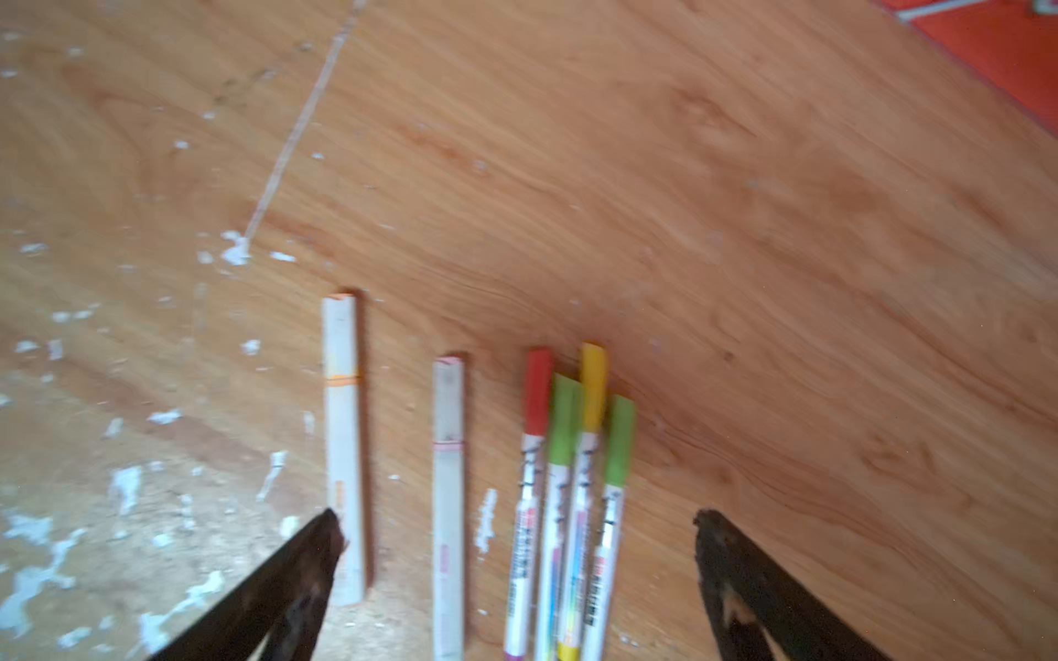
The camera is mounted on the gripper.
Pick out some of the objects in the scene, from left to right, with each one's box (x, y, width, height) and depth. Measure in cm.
- red object: [525, 348, 28, 88]; 19.0 cm
- green capped marker: [534, 374, 48, 287]; 18.6 cm
- yellow capped marker: [557, 343, 50, 318]; 19.4 cm
- green capped marker: [580, 396, 56, 265]; 19.3 cm

